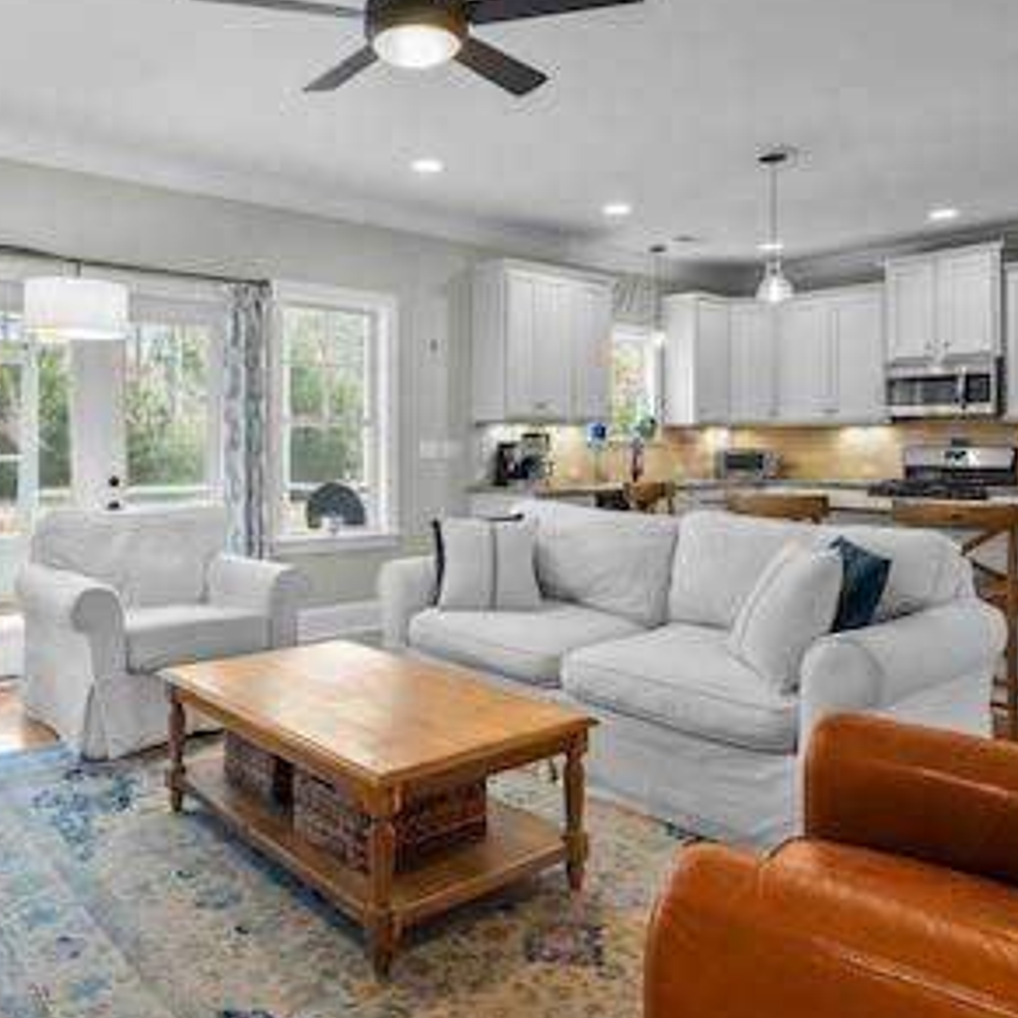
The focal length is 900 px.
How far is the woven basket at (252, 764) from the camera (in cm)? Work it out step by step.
Edge pixels: (224, 733), (290, 802)
Actual span ~ 29.1 cm
Span in the image = sqrt((290 - 224)**2 + (802 - 733)**2) = 95 px
Distance = focal length * actual span / span in the image = 900 * 29.1 / 95 = 275.7 cm
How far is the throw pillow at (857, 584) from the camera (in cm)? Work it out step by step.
Edge pixels: (841, 535), (842, 633)
Actual span ~ 30.4 cm
Span in the image = sqrt((842 - 841)**2 + (633 - 535)**2) = 98 px
Distance = focal length * actual span / span in the image = 900 * 30.4 / 98 = 279.2 cm
